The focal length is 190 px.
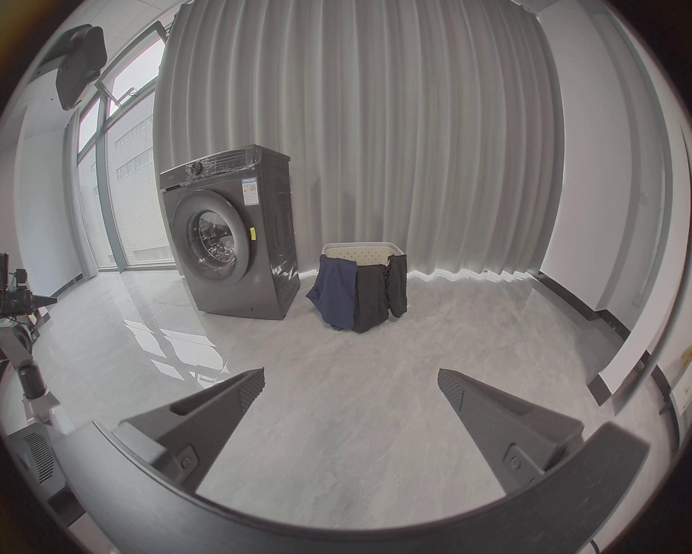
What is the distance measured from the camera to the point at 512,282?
4.397ft

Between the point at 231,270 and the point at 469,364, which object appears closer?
the point at 469,364

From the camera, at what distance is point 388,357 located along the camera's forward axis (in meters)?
0.765

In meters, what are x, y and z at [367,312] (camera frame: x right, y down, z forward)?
(0.096, 0.164, 0.853)

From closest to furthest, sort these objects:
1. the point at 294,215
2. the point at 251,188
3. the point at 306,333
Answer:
1. the point at 251,188
2. the point at 306,333
3. the point at 294,215

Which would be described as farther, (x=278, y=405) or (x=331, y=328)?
(x=331, y=328)

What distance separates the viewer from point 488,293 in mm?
1195

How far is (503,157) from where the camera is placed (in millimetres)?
957

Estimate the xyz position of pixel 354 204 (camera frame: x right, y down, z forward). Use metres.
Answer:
(0.053, -0.480, 1.204)

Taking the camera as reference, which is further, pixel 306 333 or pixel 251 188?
pixel 306 333

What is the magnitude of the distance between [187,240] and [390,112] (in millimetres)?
1363

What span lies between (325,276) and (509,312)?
1.188 metres

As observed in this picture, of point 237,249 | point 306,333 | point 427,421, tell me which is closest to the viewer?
point 427,421

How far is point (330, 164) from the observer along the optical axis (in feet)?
3.642

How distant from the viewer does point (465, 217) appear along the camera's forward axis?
3.973ft

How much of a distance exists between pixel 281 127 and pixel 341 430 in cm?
156.6

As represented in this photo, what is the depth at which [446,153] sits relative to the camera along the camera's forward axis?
100.2 centimetres

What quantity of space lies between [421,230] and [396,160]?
516 mm

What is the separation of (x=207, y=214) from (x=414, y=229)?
1275 mm

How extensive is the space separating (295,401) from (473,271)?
5.312 ft

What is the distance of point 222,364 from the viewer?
69.8 cm

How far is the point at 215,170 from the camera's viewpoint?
24.30 inches

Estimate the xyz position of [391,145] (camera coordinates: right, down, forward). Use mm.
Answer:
(281, -815, 1008)
